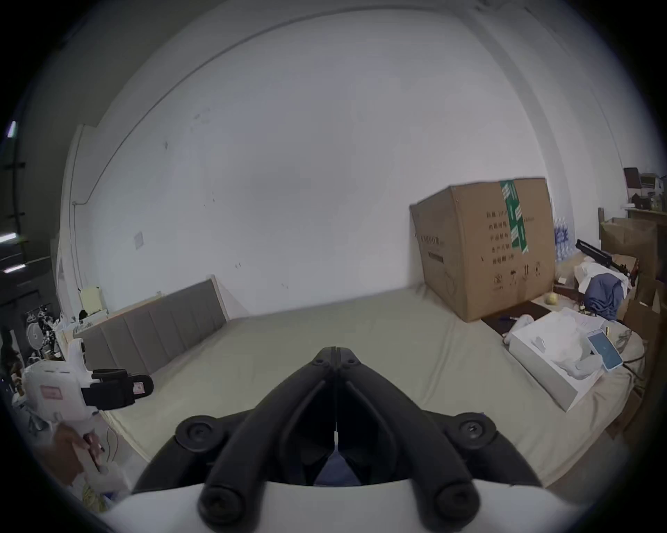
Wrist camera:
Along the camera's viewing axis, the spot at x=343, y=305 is 1188 millimeters out.
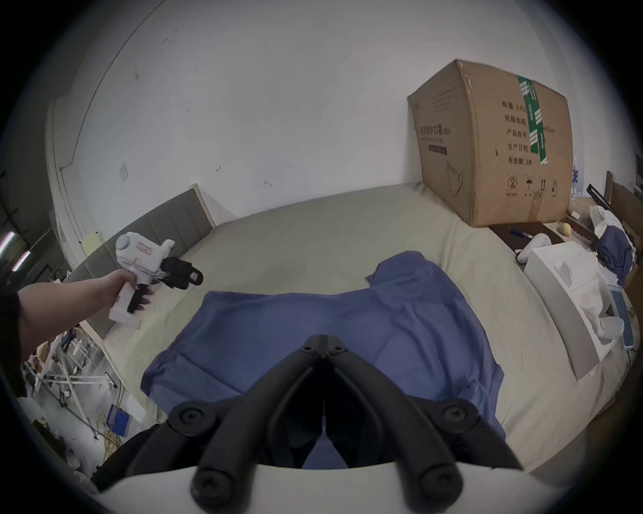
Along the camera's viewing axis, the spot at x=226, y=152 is 1048 millimeters out.
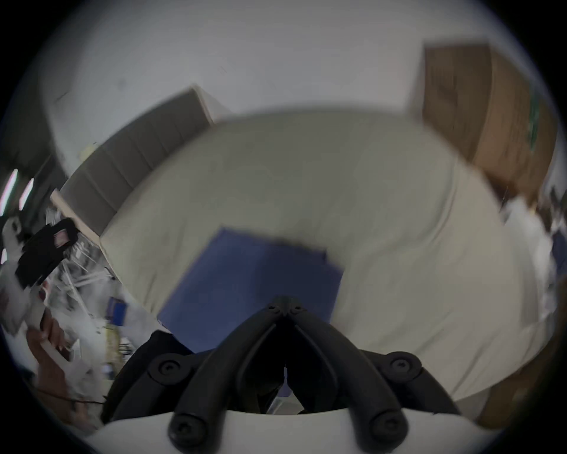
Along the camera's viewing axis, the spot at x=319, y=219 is 263 millimeters out.
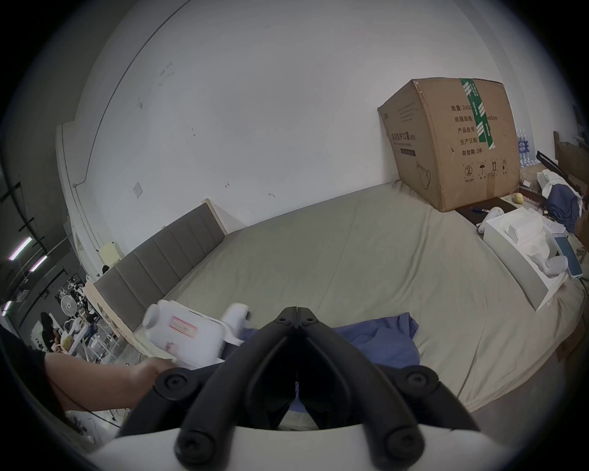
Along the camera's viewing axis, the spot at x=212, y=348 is 161 millimeters out.
